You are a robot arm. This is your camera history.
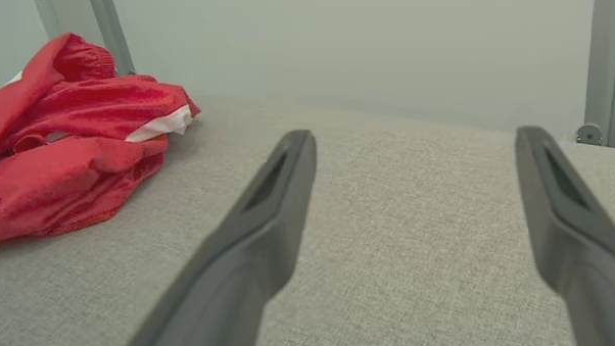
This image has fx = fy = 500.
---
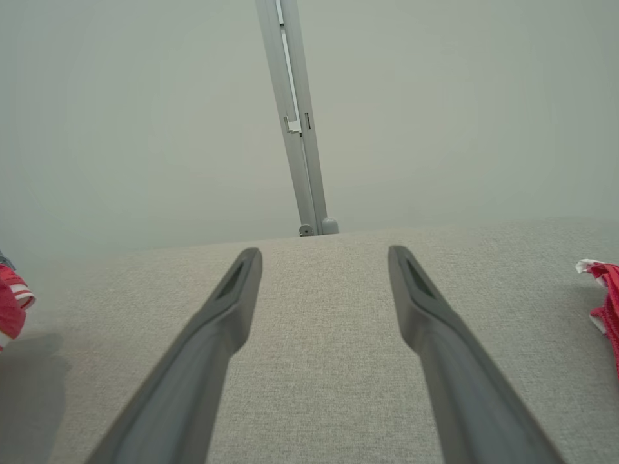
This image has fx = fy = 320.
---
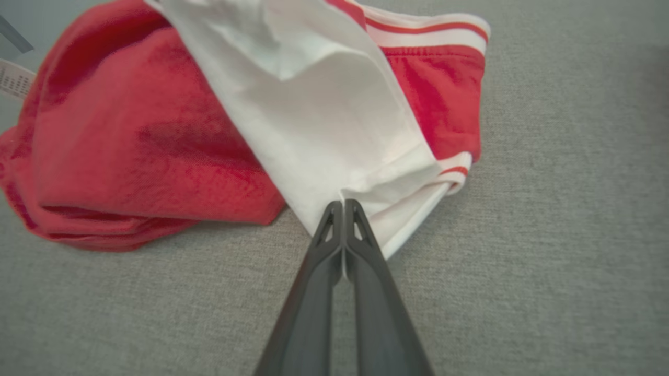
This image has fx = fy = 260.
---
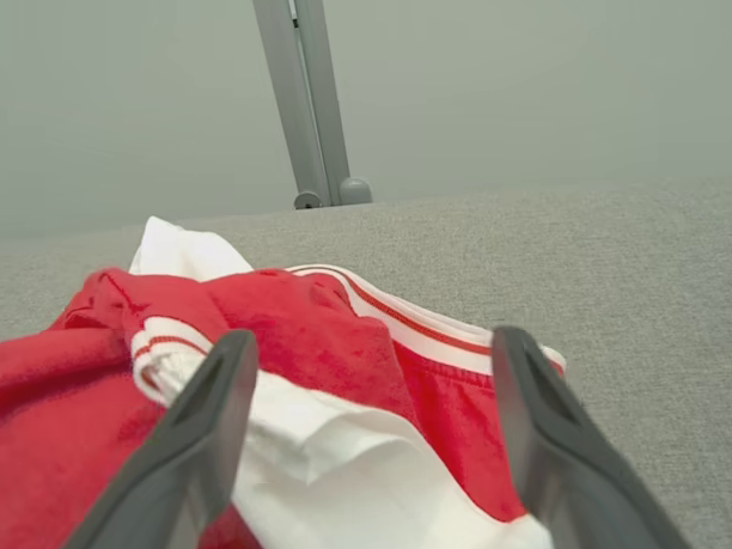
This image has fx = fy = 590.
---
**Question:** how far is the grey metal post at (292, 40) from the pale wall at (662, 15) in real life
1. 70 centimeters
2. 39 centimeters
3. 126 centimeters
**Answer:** 2

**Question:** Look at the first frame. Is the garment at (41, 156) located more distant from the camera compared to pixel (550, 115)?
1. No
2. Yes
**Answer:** 1

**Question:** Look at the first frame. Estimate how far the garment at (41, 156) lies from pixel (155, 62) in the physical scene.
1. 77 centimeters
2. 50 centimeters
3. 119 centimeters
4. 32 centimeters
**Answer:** 1

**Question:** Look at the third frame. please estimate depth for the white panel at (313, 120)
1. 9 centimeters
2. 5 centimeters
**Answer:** 1

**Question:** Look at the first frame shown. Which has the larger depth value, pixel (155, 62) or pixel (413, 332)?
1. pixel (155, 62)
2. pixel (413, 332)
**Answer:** 1

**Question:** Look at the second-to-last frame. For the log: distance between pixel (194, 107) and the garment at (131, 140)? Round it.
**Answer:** 3 centimeters.

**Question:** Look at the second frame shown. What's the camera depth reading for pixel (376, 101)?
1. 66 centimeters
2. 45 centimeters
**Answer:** 1

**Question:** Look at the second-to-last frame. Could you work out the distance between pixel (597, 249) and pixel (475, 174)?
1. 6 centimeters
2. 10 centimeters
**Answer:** 1

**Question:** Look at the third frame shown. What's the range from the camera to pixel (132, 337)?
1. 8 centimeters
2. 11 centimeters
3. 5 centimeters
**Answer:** 2

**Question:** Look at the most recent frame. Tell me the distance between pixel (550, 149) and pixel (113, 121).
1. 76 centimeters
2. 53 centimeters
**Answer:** 2

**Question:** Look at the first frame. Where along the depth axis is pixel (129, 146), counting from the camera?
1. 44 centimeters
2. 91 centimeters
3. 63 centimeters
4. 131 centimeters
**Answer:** 1

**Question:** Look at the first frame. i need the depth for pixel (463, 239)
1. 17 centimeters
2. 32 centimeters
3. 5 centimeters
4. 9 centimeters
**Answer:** 2

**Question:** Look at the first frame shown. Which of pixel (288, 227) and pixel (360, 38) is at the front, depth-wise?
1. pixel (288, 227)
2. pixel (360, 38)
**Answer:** 1

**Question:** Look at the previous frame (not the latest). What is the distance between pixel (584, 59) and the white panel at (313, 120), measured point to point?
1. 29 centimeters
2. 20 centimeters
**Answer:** 2

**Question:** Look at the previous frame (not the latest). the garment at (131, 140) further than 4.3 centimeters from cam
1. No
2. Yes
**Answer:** 2

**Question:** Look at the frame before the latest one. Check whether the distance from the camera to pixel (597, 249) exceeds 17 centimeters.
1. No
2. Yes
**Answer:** 1

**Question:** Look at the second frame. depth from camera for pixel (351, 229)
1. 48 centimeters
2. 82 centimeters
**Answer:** 2

